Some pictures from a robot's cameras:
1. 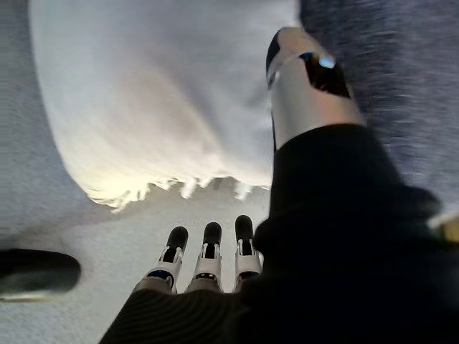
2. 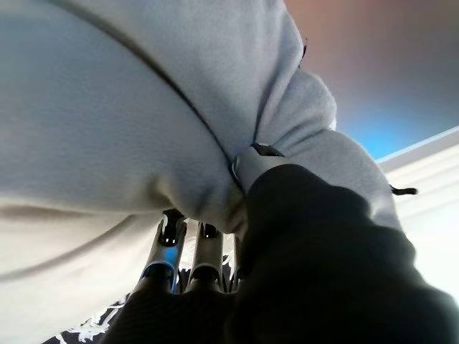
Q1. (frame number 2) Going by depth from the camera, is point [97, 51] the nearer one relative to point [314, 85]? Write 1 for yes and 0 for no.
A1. 1

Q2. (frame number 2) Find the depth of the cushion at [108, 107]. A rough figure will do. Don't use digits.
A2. Eight centimetres.

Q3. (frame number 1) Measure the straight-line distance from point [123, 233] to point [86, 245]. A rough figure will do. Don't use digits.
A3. Five centimetres.

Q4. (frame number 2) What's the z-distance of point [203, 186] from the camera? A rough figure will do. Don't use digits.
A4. Ten centimetres.

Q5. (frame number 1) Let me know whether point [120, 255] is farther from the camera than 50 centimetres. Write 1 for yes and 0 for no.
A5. 0

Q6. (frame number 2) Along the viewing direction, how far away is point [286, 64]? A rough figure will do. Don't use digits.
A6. Twelve centimetres.

